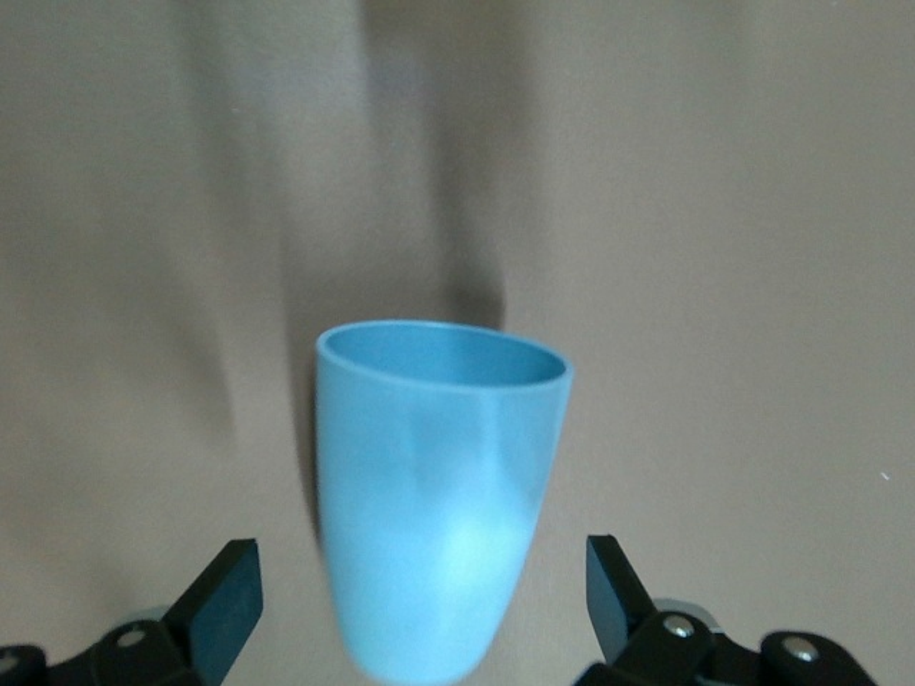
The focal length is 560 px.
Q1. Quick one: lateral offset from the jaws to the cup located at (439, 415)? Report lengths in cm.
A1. right by 0.5 cm

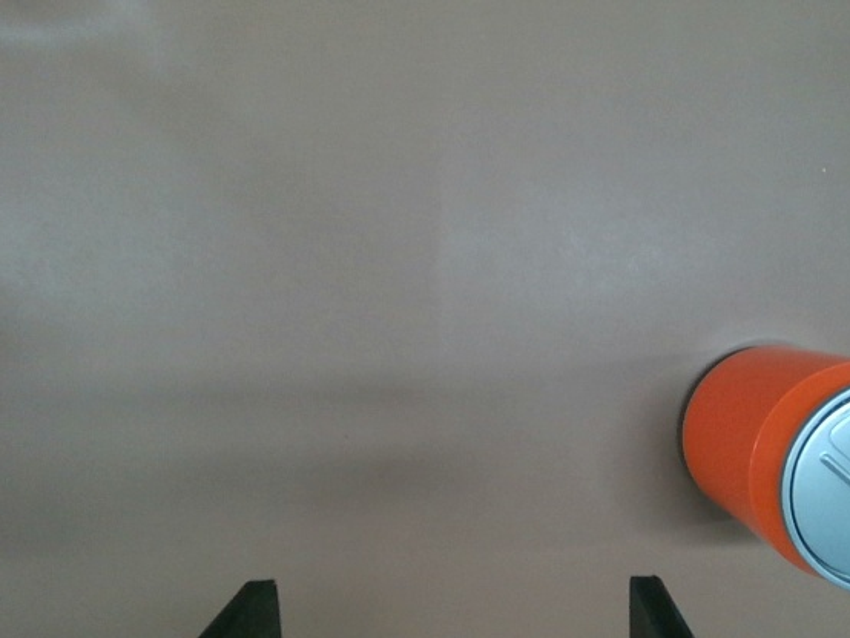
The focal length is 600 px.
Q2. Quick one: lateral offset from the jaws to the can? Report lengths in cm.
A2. right by 26.7 cm

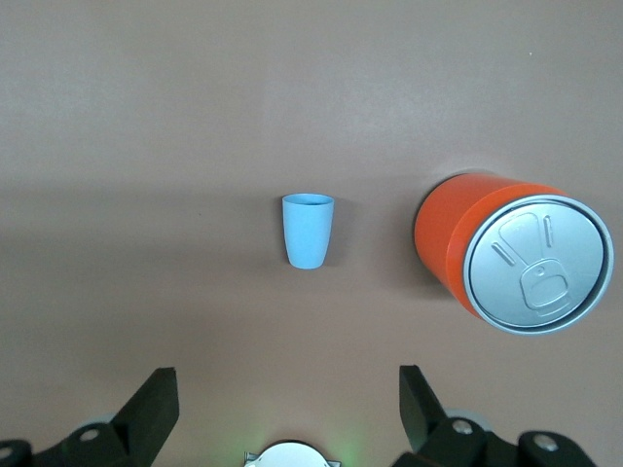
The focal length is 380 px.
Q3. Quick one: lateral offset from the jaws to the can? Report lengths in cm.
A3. right by 24.3 cm

